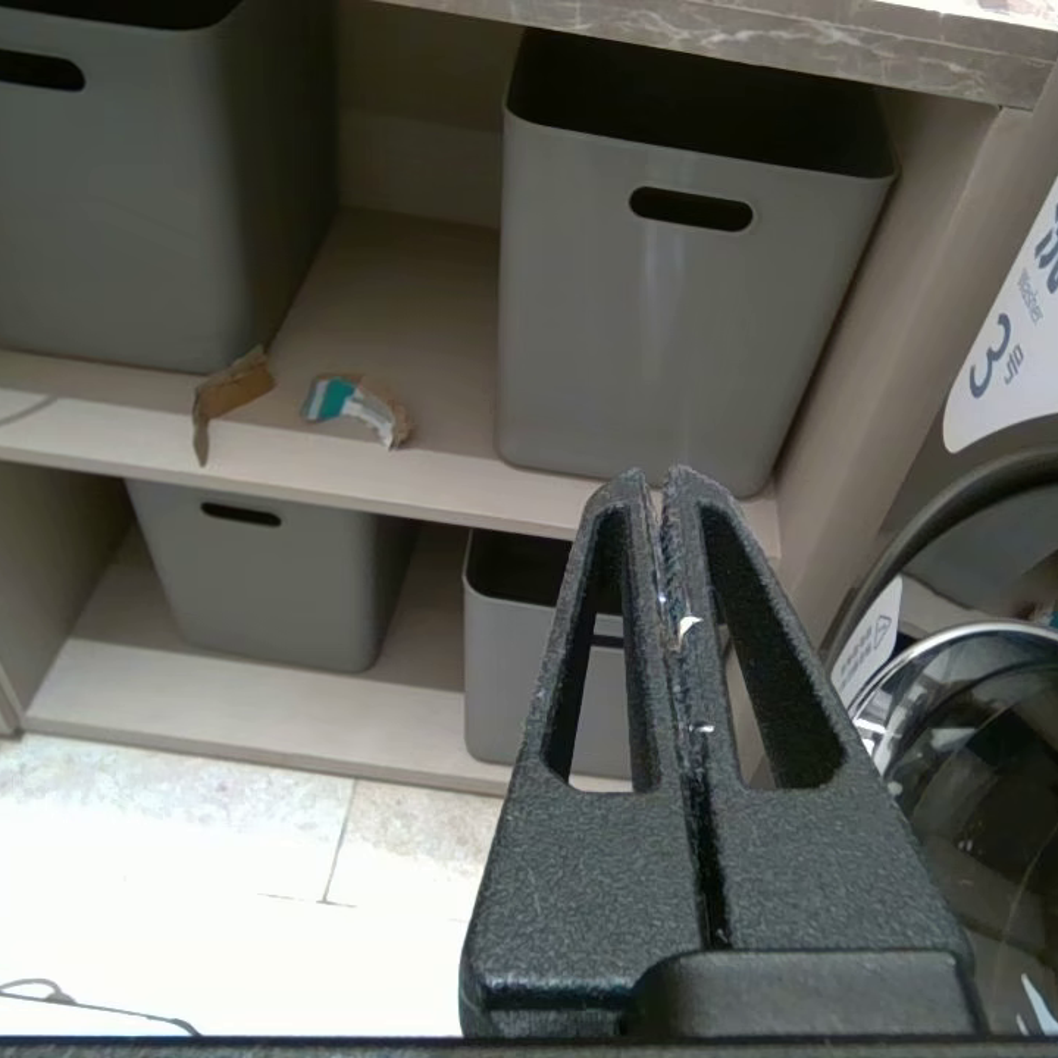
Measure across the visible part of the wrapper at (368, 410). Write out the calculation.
Physical size ≈ 9.1 cm
Edge pixels: (309, 388), (412, 426)
Apparent size = √((412 − 309)² + (426 − 388)²) = 110 px
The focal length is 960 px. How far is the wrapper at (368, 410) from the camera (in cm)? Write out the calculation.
Distance from the camera = focal length × physical size / apparent size = 960 × 9.1 / 110 = 79.4 cm
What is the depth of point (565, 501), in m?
0.757
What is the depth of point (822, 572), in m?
0.668
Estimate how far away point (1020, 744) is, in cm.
37.1
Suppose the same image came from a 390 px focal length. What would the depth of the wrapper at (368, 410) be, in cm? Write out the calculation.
Distance from the camera = focal length × physical size / apparent size = 390 × 9.1 / 110 = 32.3 cm
